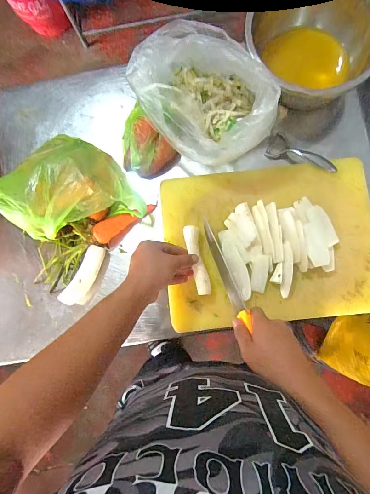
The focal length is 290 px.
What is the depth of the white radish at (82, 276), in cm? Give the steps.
Opposite edges: (104, 247), (67, 305)
Physical size ≈ 13.5 cm
Size in pixels = √((104 - 67)² + (305 - 247)²) = 69 px
Depth = focal length × physical size / size in pixels = 290 × 13.5 / 69 = 56.7 cm
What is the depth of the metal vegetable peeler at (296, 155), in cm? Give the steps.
Opposite edges: (268, 139), (335, 172)
Physical size ≈ 15.1 cm
Size in pixels = √((335 - 268)² + (172 - 139)²) = 75 px
Depth = focal length × physical size / size in pixels = 290 × 15.1 / 75 = 58.4 cm
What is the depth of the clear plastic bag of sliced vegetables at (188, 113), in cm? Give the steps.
Opposite edges: (153, 33), (254, 148)
Physical size ≈ 27.9 cm
Size in pixels = √((254 - 153)² + (148 - 33)²) = 153 px
Depth = focal length × physical size / size in pixels = 290 × 27.9 / 153 = 52.9 cm
